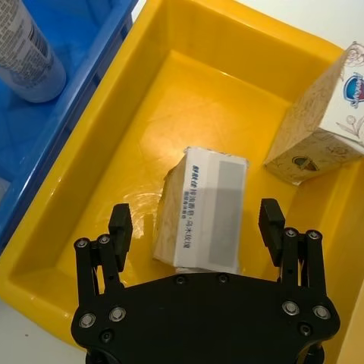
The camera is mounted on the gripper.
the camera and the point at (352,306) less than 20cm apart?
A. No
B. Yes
B.
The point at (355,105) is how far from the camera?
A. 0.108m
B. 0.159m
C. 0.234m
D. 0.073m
B.
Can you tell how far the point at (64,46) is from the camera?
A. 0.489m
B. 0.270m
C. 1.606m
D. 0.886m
B.
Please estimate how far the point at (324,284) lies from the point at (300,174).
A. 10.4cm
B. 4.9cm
A.
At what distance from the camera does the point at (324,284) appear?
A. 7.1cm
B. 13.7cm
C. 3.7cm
B.
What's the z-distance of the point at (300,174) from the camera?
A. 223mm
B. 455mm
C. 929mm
A.
